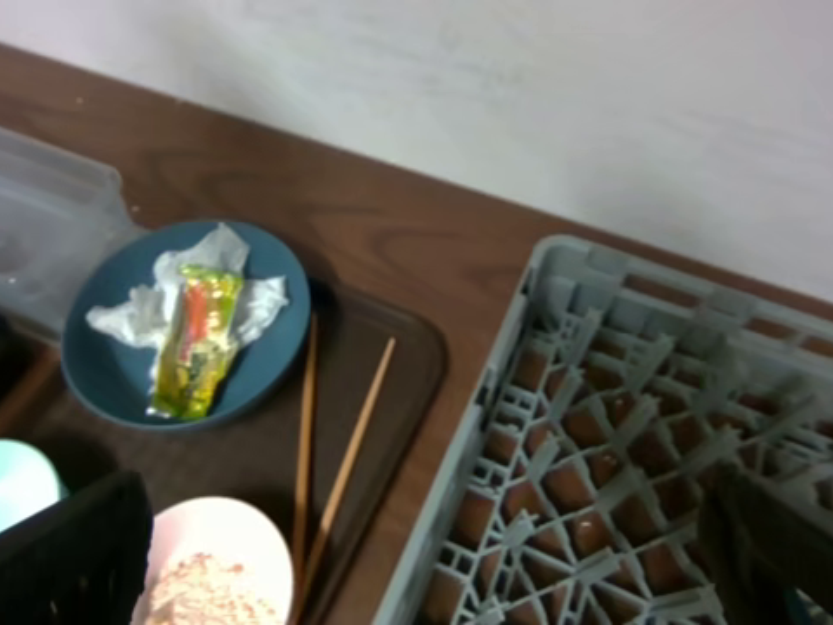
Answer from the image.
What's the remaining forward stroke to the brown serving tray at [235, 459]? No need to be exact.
11 inches
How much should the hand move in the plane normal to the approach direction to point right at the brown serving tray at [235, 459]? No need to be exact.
6 inches to the left, then 9 inches down
